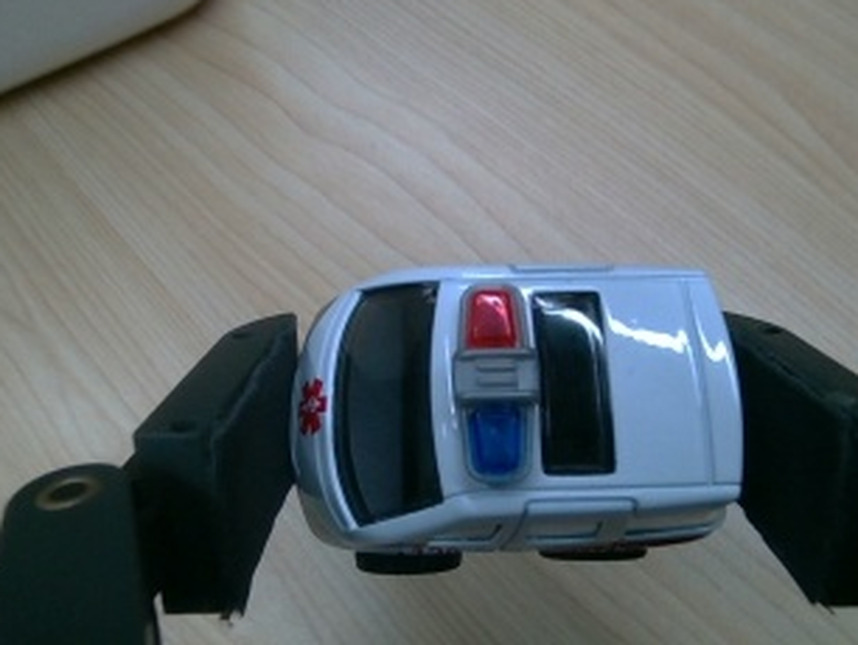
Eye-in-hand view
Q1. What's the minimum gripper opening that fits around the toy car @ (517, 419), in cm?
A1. Approximately 3.7 cm.

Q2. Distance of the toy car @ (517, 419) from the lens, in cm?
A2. Close to 7.6 cm.

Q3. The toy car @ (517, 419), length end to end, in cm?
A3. 6.0 cm, roughly.

